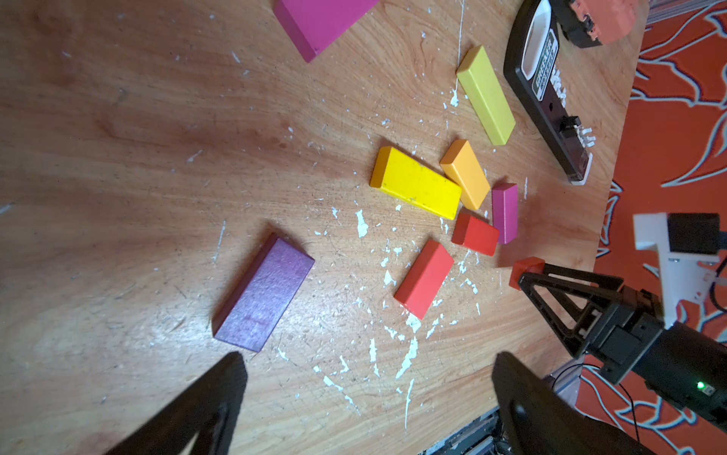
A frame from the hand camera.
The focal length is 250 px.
Teleop check — nudging the hand 0.03 meters forward, would it still be short of the purple block at 264,294?
=> Yes.
Need the left-right offset of the purple block at 264,294 wrt the fingertips. I need it in metres.
=> Close to 0.058 meters left.
